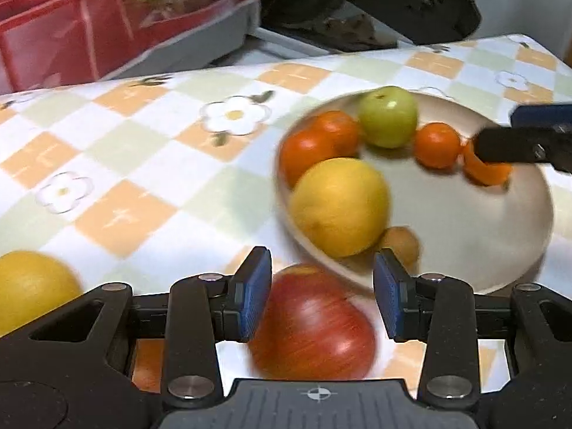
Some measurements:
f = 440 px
Measured against the yellow lemon, the cream plate at (475, 227) falls to the right in the image.
With respect to the cream plate at (475, 227), the big yellow citrus is positioned to the left in the frame.
Compared with the green apple at (386, 115), the cream plate at (475, 227) sits to the right in the photo.
In this photo, the way the yellow lemon must go, left or right, to reach the red apple at (315, 330) is right.
Distance to the camera of the red apple at (315, 330), compared with the cream plate at (475, 227): closer.
In this shot, the vertical image direction of the red apple at (315, 330) with respect to the cream plate at (475, 227) is down.
